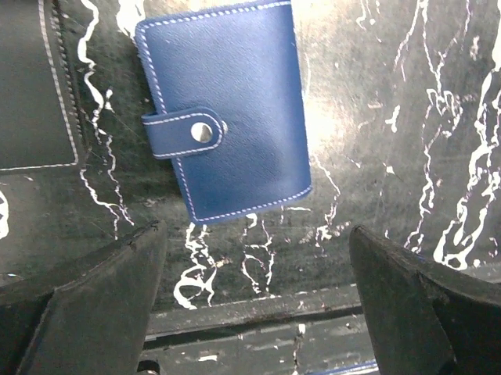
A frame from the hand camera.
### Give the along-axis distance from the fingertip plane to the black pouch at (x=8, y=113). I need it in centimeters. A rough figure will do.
around 3 centimeters

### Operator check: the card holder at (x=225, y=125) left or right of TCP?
left

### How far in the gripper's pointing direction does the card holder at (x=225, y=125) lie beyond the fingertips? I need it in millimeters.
around 49 millimeters

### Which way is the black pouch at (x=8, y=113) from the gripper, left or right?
left

